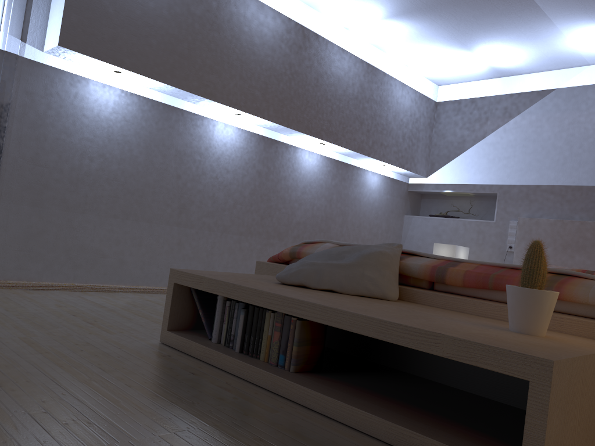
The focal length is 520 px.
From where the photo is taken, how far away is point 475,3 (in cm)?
375

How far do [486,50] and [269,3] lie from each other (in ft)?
6.51

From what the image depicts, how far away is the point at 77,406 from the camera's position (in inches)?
50.3

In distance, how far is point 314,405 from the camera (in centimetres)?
149

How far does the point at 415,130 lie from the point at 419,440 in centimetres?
444

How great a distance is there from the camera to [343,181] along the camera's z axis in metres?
4.91

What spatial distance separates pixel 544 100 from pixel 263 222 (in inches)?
113

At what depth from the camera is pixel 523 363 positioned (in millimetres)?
1100

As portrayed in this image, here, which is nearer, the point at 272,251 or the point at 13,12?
the point at 13,12

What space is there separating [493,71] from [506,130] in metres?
0.59

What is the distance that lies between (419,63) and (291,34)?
1594 millimetres

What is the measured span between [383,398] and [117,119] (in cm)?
257

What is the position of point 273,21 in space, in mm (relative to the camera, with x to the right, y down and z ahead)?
(-178, -1524, 3888)

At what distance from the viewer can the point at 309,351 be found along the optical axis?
1724mm

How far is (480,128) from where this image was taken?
5.19 metres

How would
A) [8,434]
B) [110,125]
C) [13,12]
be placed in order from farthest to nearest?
[110,125] → [13,12] → [8,434]

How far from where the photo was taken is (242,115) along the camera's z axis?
3.87 meters

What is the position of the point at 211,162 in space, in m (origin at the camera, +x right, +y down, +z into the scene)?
(-0.64, -0.45, 3.84)

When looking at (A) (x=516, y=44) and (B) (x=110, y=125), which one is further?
(A) (x=516, y=44)

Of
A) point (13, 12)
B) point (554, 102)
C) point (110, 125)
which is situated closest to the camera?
point (13, 12)

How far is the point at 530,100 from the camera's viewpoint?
16.0 ft

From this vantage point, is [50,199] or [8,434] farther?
[50,199]

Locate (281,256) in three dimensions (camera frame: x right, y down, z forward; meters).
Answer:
(-0.08, 0.18, 2.71)
